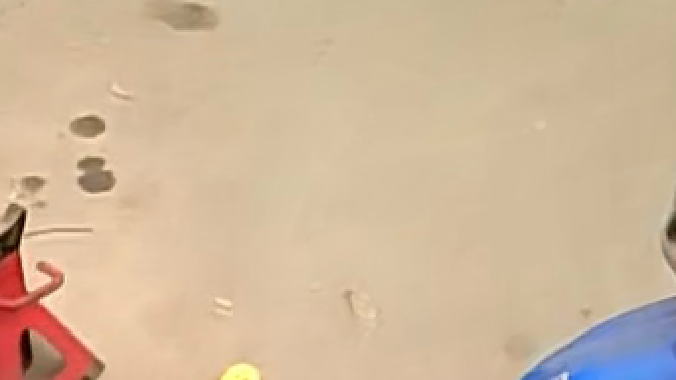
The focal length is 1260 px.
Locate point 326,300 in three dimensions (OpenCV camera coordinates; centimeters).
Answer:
(-1.6, 16.2, 184.1)

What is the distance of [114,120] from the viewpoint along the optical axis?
2.245 meters

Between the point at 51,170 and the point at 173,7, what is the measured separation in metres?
0.466

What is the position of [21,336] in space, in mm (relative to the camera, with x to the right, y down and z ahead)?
(-426, 197, 1681)

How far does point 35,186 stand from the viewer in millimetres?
2077

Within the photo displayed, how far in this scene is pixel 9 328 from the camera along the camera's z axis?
1.662m

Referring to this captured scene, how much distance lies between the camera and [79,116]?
224.3cm

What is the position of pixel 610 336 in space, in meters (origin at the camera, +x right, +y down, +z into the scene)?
(0.272, 0.147, 1.258)

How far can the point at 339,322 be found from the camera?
1819 mm

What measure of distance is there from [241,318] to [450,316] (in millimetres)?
304

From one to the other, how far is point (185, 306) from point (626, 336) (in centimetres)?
81.3

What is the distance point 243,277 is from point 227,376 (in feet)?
0.650

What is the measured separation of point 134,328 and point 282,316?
0.748 feet

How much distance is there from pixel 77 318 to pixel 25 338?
21.1 cm

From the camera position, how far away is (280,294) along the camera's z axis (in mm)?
1855

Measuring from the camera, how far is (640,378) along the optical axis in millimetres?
1220

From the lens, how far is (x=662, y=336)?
4.017 ft

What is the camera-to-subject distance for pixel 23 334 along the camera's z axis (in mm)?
1680
